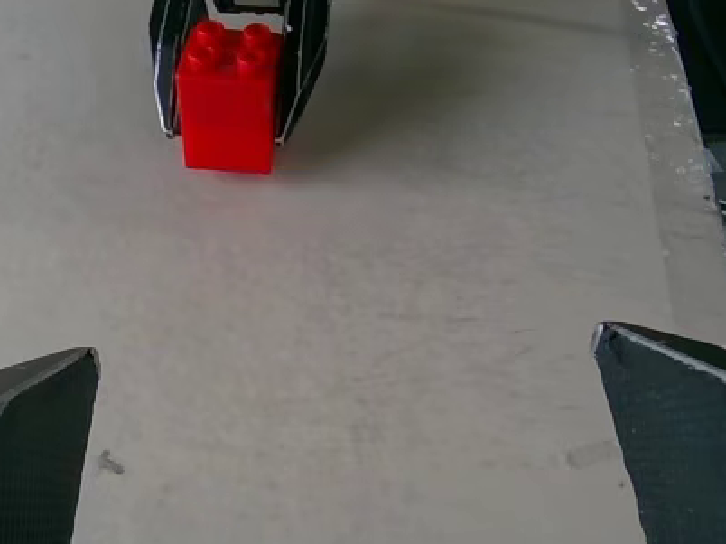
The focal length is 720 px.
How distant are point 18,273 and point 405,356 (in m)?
0.12

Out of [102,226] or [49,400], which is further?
[102,226]

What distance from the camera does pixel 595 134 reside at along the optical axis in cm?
28.3

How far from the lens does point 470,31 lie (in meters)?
0.33

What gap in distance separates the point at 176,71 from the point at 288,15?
4.8 cm

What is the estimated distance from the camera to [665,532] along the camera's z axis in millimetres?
88

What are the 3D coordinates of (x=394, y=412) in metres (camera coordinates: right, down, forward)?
(0.009, 0.039, 0.197)

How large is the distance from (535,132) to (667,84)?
67 millimetres

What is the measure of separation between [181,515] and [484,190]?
15.2 cm

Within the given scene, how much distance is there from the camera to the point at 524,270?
9.27 inches

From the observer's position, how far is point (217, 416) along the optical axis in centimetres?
19.1

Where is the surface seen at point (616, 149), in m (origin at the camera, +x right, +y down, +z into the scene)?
(0.093, -0.045, 0.278)

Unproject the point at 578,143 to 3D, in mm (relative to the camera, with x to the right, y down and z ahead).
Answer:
(79, -47, 279)

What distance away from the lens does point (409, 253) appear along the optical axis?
0.24m

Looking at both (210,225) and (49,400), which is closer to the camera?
(49,400)

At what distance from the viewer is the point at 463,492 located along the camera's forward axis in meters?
0.18

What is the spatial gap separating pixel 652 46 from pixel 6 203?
270mm

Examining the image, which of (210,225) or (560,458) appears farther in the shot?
(210,225)

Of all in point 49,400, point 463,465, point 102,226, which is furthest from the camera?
point 102,226

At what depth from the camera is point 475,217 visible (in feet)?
0.82

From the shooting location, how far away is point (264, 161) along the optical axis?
0.25m

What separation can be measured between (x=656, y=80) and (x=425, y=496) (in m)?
0.21

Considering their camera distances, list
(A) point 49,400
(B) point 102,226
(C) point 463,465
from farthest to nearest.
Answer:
(B) point 102,226, (C) point 463,465, (A) point 49,400
